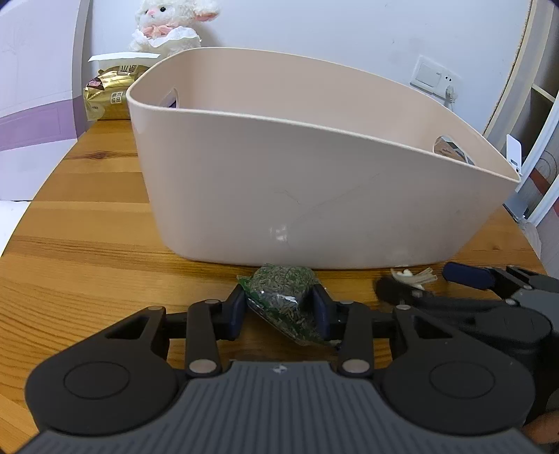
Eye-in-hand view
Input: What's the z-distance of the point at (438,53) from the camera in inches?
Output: 18.6 inches
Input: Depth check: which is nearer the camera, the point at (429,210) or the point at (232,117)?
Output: the point at (232,117)
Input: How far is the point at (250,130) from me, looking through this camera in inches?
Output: 3.7 inches
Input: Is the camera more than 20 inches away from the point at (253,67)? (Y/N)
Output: N
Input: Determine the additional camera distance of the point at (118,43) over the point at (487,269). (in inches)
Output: 8.1 inches
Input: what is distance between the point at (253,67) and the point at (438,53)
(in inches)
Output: 22.8 inches
